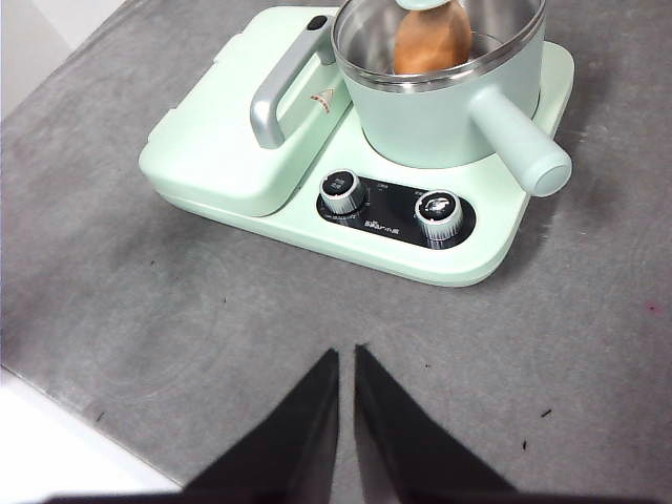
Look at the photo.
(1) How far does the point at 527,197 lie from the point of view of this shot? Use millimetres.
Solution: 352
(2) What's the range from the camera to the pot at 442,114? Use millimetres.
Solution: 337
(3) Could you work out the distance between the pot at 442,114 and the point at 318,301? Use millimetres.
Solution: 187
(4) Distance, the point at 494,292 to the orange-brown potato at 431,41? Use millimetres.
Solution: 197
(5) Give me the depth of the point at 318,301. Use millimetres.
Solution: 416
